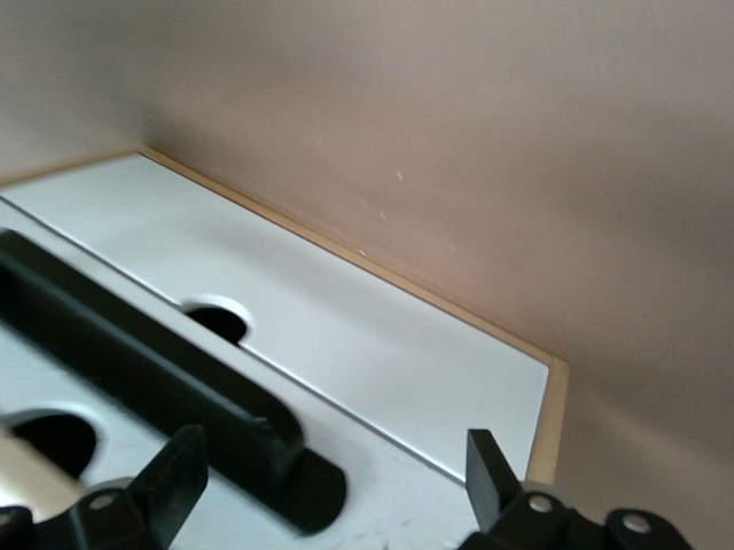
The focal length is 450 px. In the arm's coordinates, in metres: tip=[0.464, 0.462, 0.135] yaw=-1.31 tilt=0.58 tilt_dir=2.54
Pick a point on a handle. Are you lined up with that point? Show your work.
Handle: pixel (149, 355)
Going straight down, the gripper lands at: (448, 280)
Offset right in the picture ≈ -0.072 m
Offset up in the picture ≈ 0.025 m (measured in the arm's xy plane; from this camera angle, the point appears below the landing spot)
Picture right, in the arm's axes = (cos(yaw), sin(yaw)) = (cos(-1.31), sin(-1.31)) = (0.258, -0.966)
Picture up, in the arm's axes = (-sin(yaw), cos(yaw)) = (0.966, 0.258)
Move = offset right * picture right + offset up * picture up = -0.072 * (0.258, -0.966) + 0.025 * (0.966, 0.258) = (0.006, 0.076) m
New position = tip + move = (0.464, 0.462) + (0.006, 0.076) = (0.470, 0.538) m
Distance to move = sqrt(0.006^2 + 0.076^2) = 0.076 m
Lined up (within 0.02 m)? 0.076 >= 0.02, so no
